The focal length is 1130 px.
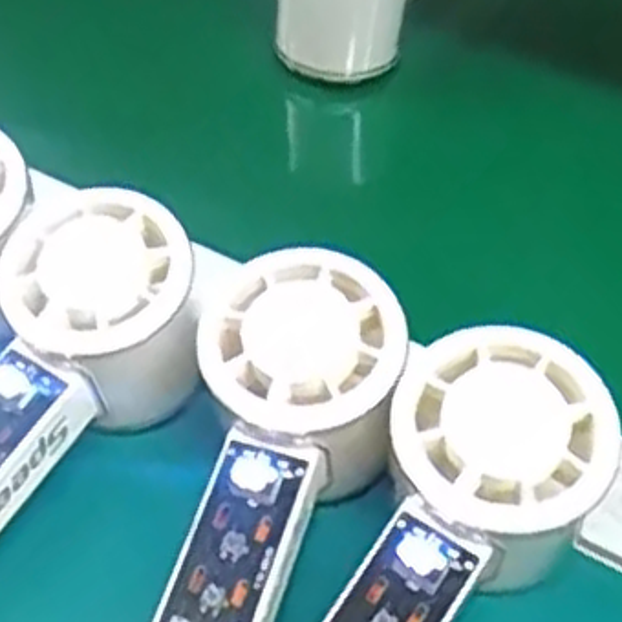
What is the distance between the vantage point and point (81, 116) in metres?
1.297

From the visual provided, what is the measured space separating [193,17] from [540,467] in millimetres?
950

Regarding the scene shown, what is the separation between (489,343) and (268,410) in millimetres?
63

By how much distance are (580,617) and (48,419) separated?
0.526ft

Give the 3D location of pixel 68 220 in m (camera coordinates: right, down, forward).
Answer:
(-0.072, -0.027, 0.334)

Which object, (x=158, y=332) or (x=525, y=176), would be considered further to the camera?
(x=525, y=176)

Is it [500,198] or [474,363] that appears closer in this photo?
[474,363]

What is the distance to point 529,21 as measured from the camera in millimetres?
576

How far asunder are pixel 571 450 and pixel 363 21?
22.7cm

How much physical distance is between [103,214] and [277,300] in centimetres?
6.3

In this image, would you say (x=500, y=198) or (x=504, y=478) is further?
(x=500, y=198)

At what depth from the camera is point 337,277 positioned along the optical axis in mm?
330

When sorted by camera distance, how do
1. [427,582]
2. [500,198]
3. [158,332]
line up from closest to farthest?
[427,582] → [158,332] → [500,198]

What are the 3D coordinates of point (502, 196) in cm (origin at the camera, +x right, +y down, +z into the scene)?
(9.9, -6.0, 59.8)

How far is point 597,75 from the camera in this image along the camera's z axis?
602mm

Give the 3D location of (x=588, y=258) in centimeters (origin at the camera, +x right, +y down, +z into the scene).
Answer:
(15.0, -2.9, 62.8)

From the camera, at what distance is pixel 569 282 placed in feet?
2.059

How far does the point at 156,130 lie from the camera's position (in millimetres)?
1288

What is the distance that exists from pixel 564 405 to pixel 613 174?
1.124ft

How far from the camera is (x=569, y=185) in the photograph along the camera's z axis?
61.1 cm

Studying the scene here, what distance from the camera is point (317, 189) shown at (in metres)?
0.540

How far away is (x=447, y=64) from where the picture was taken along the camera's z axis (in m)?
0.553

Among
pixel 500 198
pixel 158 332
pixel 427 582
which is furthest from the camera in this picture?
pixel 500 198
